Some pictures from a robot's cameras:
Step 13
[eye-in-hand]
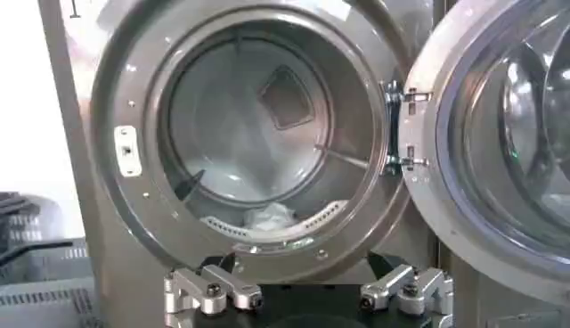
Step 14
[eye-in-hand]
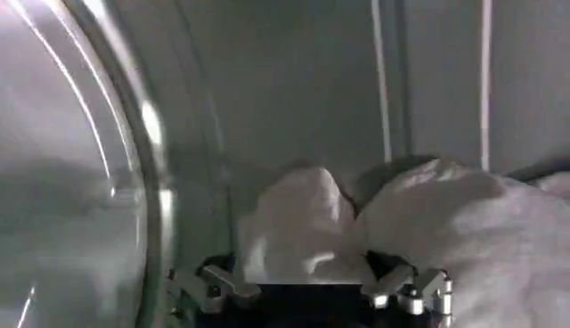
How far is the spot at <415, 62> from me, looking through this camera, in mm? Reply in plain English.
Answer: It's roughly 211mm from the lens.
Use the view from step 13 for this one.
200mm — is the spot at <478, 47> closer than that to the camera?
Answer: Yes.
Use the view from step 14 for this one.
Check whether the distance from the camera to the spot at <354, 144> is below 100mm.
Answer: No.
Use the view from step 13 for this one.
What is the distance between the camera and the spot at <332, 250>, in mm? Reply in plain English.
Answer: Estimated at 197mm.
